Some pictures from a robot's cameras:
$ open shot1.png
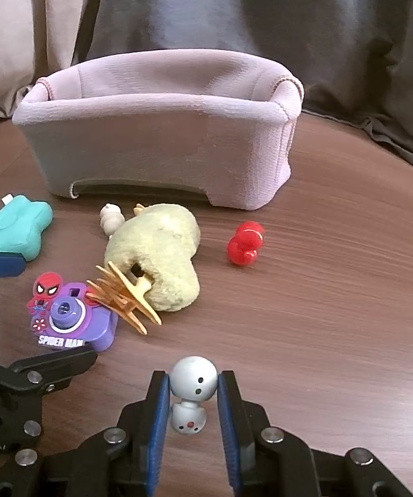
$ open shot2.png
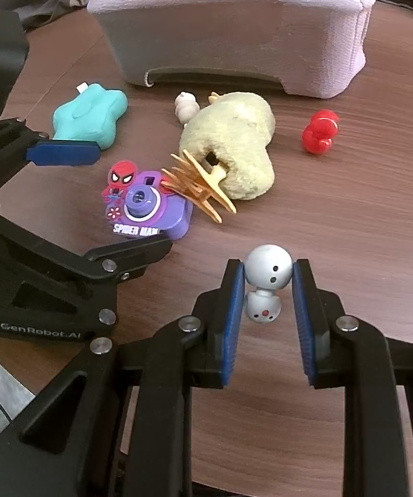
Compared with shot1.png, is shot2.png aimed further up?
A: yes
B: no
B: no
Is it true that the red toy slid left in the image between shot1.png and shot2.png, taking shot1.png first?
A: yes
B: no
B: no
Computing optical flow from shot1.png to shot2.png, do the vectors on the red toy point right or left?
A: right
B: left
A: right
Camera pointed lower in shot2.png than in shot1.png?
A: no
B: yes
B: yes
